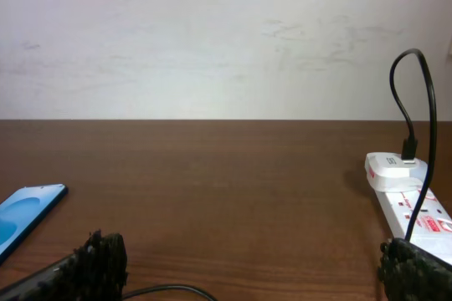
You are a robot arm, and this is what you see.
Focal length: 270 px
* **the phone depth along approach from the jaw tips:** 22 centimetres
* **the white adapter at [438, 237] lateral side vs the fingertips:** Right
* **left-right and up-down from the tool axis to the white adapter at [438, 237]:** Right 19 centimetres, down 13 centimetres
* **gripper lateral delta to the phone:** Left 32 centimetres
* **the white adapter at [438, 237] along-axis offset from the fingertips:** 15 centimetres
